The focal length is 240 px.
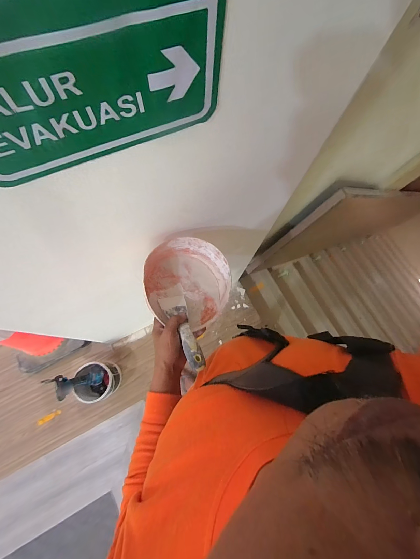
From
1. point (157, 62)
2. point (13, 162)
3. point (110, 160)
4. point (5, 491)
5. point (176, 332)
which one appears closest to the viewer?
point (157, 62)

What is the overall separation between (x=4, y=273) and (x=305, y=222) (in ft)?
3.612

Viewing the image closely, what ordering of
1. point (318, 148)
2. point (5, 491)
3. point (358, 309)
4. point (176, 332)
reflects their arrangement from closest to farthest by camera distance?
point (176, 332) → point (318, 148) → point (5, 491) → point (358, 309)

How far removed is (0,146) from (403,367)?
0.444m

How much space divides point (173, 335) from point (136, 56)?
0.404m

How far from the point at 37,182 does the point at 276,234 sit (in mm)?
930

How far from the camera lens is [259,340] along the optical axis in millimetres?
433

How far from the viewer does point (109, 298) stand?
4.147ft

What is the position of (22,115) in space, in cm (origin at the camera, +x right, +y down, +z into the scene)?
(-17.9, -15.6, 23.1)

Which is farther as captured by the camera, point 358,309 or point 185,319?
point 358,309

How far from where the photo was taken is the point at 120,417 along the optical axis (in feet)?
4.134

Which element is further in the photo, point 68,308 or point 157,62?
point 68,308

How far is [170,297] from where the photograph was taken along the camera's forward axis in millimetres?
564

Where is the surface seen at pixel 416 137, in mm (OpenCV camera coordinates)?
(723, -497, 852)

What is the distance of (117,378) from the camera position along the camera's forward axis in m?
1.262

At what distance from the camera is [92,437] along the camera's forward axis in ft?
4.123

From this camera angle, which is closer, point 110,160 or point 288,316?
point 110,160

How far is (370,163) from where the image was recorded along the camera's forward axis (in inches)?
34.58

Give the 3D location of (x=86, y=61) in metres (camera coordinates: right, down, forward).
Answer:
(-0.112, -0.197, 0.218)

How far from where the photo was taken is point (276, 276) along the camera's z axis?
5.884 ft

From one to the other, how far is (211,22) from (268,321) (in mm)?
1579

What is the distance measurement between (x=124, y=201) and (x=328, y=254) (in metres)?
2.001

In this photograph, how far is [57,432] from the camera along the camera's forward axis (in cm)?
125.4
